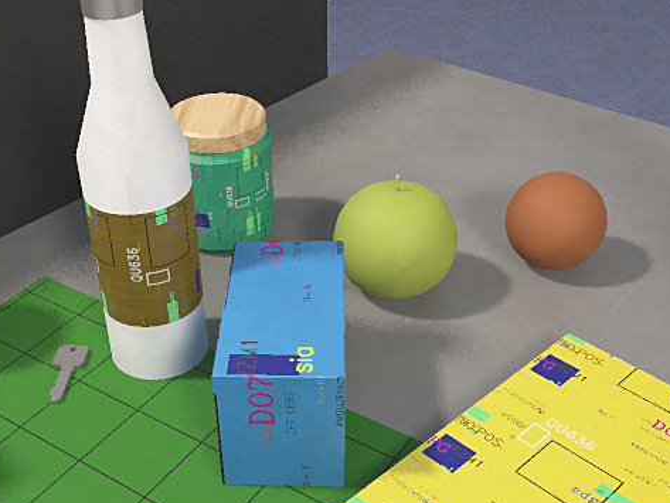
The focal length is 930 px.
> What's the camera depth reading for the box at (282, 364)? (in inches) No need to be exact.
Depth: 17 inches.
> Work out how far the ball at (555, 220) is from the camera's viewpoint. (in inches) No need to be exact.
Roughly 24 inches from the viewpoint.
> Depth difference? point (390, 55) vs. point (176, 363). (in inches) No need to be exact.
16 inches behind.
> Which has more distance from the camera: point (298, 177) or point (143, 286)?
Point (298, 177) is further.
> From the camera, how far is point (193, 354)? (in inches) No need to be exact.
22 inches from the camera.
